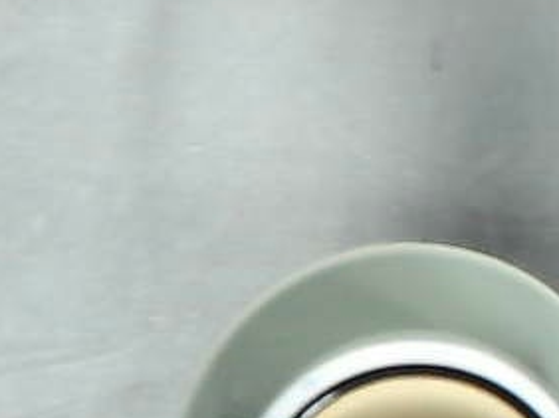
deeper object, the surface at [234, 117] vs the surface at [353, 395]:
the surface at [234, 117]
deeper object, the surface at [486, 171] vs the surface at [399, 409]:
the surface at [486, 171]
deeper object, the surface at [14, 30] vs the surface at [552, 321]:
the surface at [14, 30]
the surface at [0, 167] distance from lens:
44 cm
true distance the surface at [486, 171] to the surface at [0, 167]:
22 cm
